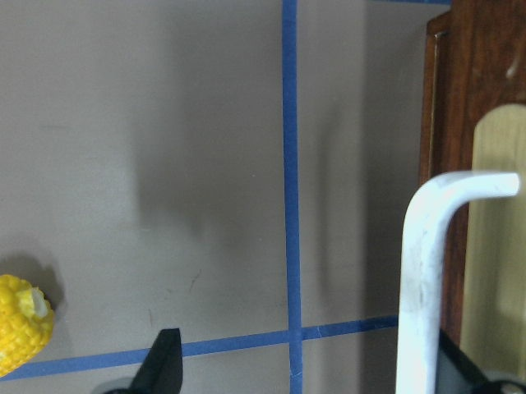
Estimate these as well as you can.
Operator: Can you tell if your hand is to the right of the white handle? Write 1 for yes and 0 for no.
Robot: 0
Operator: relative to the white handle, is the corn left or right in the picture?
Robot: Left
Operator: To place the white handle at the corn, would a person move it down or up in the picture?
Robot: Down
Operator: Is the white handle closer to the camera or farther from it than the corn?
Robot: Closer
